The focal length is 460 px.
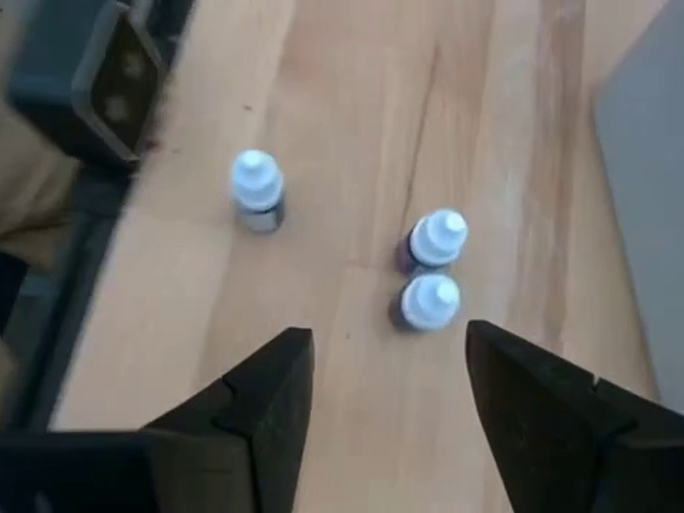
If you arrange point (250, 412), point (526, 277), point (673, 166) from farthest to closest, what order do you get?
point (526, 277) → point (673, 166) → point (250, 412)

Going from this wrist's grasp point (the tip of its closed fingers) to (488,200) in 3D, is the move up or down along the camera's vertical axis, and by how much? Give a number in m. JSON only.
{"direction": "up", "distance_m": 0.043}

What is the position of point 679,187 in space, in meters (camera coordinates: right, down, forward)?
(0.118, -0.024, 0.160)

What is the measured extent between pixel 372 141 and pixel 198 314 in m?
0.10

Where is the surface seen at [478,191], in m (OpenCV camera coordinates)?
(0.058, -0.028, 0.199)

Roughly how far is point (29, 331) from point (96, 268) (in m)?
0.03

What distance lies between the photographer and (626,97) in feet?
0.63

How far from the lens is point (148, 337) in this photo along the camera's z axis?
0.17m

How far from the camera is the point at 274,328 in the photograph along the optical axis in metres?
0.18

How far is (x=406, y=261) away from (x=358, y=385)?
0.05m

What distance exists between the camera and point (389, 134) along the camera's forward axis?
202 millimetres

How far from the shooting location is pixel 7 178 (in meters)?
0.38

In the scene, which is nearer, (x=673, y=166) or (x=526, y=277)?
(x=673, y=166)

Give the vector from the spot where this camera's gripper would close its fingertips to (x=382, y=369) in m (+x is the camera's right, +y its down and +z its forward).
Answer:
(0.004, 0.024, 0.067)

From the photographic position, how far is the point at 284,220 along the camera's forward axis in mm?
188

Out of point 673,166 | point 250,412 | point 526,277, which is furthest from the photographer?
point 526,277

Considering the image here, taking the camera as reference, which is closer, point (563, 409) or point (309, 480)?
point (563, 409)

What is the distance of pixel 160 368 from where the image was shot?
16.9 cm

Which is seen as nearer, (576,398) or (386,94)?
(576,398)

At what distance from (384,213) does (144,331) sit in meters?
0.10

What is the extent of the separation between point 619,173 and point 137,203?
20.1 cm

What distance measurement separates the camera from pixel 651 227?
0.575 ft

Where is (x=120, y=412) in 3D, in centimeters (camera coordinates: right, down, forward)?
(-7.9, 5.5, 16.4)

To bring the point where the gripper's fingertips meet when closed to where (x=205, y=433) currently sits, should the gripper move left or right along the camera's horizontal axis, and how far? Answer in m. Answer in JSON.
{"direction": "left", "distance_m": 0.029}

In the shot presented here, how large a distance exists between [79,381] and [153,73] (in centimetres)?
11.7

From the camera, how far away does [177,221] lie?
0.18 metres

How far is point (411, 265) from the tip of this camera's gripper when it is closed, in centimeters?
6.8
